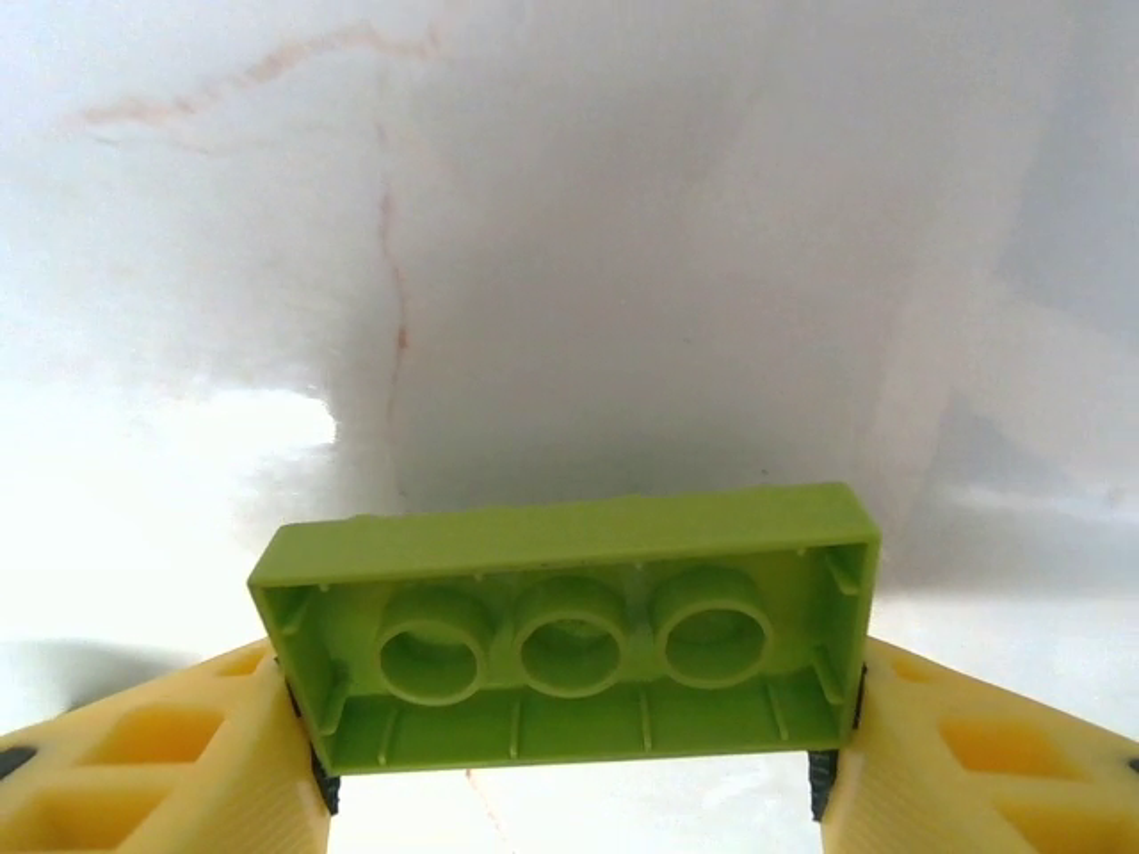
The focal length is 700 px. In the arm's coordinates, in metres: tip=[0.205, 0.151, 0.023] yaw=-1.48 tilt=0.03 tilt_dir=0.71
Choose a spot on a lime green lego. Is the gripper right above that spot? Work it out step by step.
Lime green lego: pixel (638, 627)
Where the gripper would land: (576, 677)
Offset right in the image: about 0.007 m
Offset up in the image: about 0.013 m
Image right, in the arm's axes = (cos(yaw), sin(yaw)) = (cos(-1.48), sin(-1.48)) = (0.091, -0.996)
Image up, in the arm's axes = (-sin(yaw), cos(yaw)) = (0.996, 0.091)
Move = offset right * image right + offset up * image up = 0.007 * (0.091, -0.996) + 0.013 * (0.996, 0.091) = (0.014, -0.006) m
New position = tip + move = (0.205, 0.151) + (0.014, -0.006) = (0.219, 0.145) m
Distance to move = sqrt(0.014^2 + (-0.006)^2) = 0.015 m
Lined up (within 0.02 m)? 0.015 < 0.02, so yes
